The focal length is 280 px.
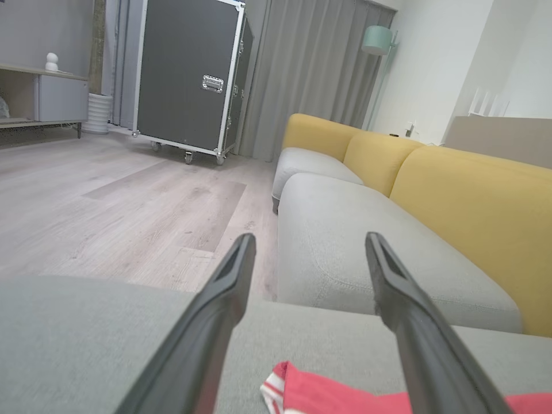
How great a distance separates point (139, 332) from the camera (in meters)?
0.300

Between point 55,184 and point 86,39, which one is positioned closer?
point 55,184

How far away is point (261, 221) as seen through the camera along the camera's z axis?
1634mm

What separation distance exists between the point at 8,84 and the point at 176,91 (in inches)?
40.14

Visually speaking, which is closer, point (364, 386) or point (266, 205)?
point (364, 386)

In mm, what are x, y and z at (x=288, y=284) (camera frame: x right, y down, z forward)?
(30, 188, 677)

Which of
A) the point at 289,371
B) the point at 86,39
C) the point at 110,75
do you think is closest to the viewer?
the point at 289,371

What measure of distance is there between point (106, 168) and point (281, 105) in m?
2.053

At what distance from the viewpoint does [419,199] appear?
1.257 meters

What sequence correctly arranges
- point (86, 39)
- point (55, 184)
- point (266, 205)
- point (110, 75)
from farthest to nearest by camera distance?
point (110, 75) > point (86, 39) > point (266, 205) > point (55, 184)

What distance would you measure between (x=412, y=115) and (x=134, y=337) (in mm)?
2370

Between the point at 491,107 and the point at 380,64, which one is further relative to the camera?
the point at 380,64

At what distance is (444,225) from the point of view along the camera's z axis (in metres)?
1.024

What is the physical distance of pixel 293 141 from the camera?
2686 mm

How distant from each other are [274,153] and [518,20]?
2.500 meters

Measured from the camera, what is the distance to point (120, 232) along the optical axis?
1.202m

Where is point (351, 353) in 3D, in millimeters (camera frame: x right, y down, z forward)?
(87, 171, 313)

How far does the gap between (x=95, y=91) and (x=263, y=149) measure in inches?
66.81

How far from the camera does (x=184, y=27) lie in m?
2.162

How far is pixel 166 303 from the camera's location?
35.7 centimetres

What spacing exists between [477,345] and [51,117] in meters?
2.647

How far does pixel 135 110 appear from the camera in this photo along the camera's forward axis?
7.625 ft

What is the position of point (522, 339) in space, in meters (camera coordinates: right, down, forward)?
(0.429, 0.232, 0.426)
